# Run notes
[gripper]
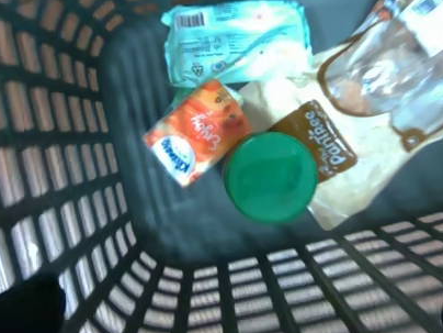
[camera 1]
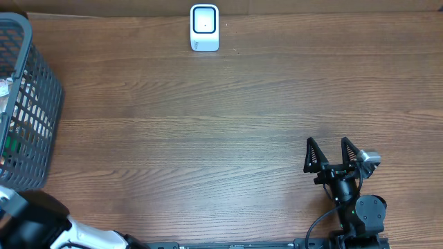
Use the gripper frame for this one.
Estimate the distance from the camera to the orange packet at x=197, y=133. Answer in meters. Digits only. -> 0.285
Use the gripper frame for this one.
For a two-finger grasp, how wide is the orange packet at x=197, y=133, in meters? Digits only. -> 0.054
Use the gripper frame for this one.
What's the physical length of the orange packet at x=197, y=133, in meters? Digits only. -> 0.078
